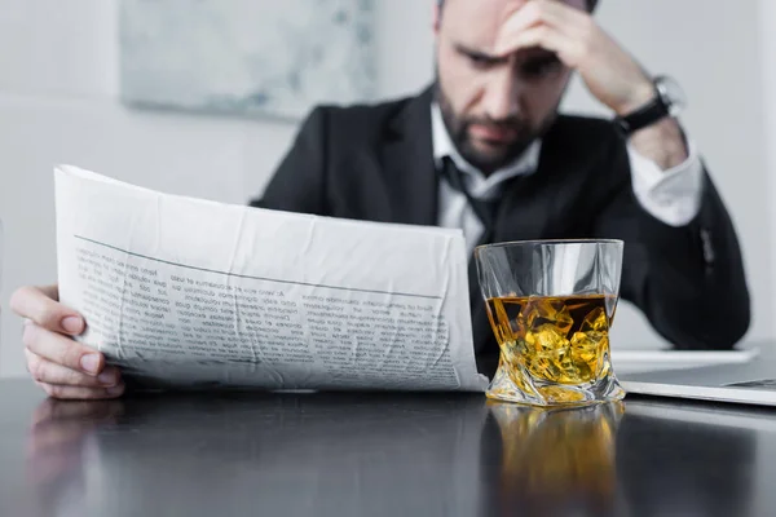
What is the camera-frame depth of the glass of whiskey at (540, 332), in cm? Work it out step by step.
Edges: (549, 240), (549, 406)
Physical size across the view ≈ 11.1 cm
Size in pixels = 406 − 240 = 166 px
Focal length ≈ 800 px
Depth = focal length × physical size ÷ size in pixels = 800 × 11.1 ÷ 166 = 53.5 cm
